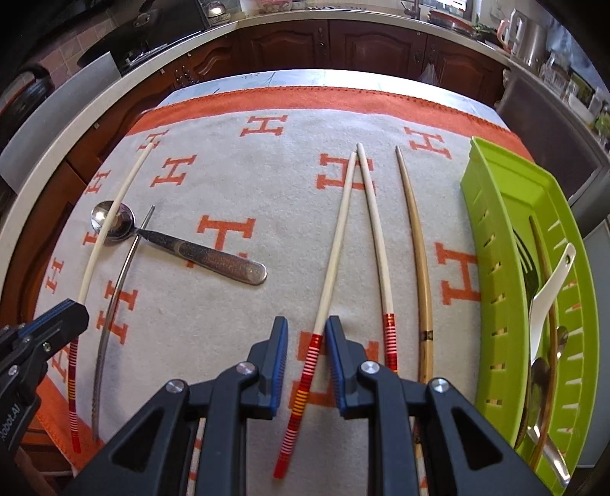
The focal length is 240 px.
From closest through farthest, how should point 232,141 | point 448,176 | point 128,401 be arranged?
point 128,401
point 448,176
point 232,141

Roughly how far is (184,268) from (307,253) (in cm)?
8.8

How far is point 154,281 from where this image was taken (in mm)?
148

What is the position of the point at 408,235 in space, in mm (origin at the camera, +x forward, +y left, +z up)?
(149, -70, 19)

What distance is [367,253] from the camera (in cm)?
14.5

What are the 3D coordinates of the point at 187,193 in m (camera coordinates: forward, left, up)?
(0.182, 0.105, 0.062)

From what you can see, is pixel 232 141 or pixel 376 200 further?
pixel 232 141

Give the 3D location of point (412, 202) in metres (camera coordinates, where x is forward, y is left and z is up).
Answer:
(0.155, -0.078, 0.045)

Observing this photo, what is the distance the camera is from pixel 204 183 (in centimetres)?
18.5

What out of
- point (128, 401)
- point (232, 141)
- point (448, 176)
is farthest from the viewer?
point (232, 141)

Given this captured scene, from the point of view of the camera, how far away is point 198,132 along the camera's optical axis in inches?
8.97

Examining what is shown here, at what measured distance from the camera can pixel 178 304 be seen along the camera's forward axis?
5.48 inches

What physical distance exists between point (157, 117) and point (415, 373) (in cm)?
46.7

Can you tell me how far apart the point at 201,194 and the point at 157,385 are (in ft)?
0.505

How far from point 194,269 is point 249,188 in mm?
77

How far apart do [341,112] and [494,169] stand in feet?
0.564

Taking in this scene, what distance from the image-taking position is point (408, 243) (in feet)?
0.481

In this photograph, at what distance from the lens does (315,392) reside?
0.113m

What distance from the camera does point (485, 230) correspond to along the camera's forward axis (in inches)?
4.95

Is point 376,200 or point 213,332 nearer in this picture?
point 213,332

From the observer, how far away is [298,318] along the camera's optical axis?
0.430ft

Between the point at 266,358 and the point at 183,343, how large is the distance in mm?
75

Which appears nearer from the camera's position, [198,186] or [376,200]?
[376,200]
